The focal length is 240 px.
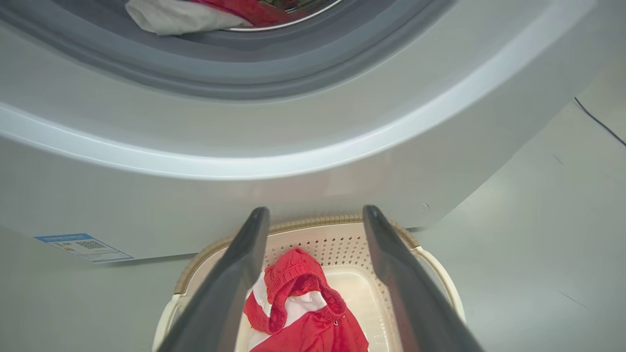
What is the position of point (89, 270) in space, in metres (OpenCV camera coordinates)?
(-0.306, 0.115, 0.312)

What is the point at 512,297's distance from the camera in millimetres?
448

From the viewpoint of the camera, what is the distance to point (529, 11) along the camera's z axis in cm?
13.7

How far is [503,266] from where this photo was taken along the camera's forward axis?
477mm

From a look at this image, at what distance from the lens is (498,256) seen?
0.487m

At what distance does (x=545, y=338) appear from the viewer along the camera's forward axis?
42.1 cm

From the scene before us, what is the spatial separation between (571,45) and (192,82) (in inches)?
9.86

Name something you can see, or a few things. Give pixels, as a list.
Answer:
- garment (303, 312)

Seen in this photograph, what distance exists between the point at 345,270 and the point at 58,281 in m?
0.382

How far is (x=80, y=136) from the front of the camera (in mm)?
170

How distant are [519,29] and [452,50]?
0.041 metres

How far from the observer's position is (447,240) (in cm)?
47.7

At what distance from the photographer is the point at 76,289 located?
29.8 centimetres

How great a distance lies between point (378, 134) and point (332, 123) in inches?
1.63

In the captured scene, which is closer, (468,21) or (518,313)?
(468,21)

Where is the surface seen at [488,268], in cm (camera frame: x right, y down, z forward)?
(34.7, 16.3, 46.8)

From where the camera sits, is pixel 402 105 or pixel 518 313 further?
pixel 518 313
